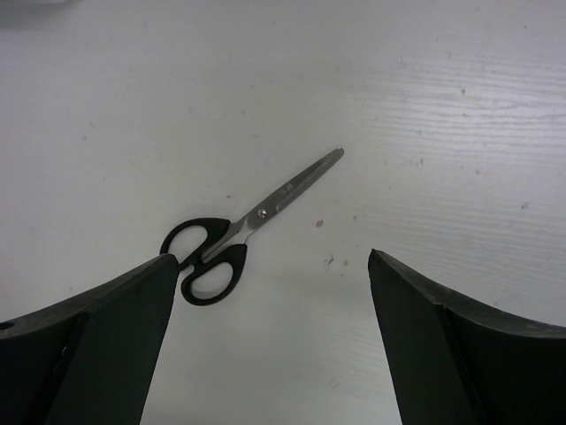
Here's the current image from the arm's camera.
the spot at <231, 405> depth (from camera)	26 cm
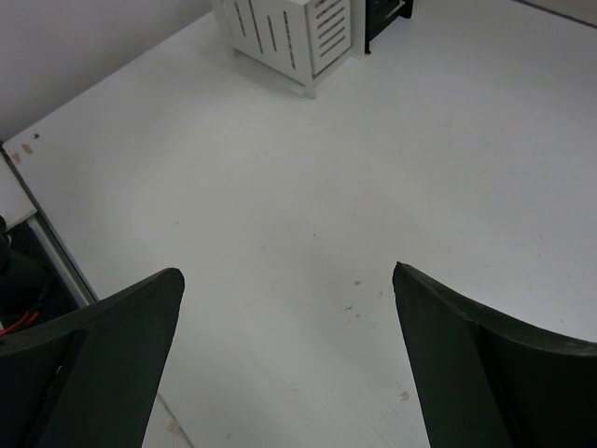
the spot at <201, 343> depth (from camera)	36 cm
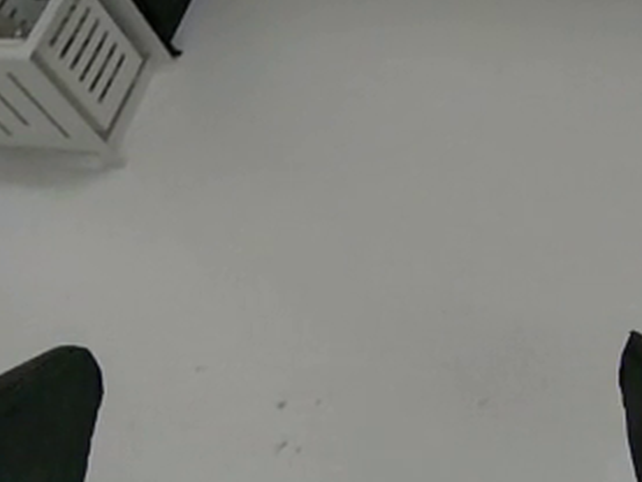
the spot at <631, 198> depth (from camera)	57 cm
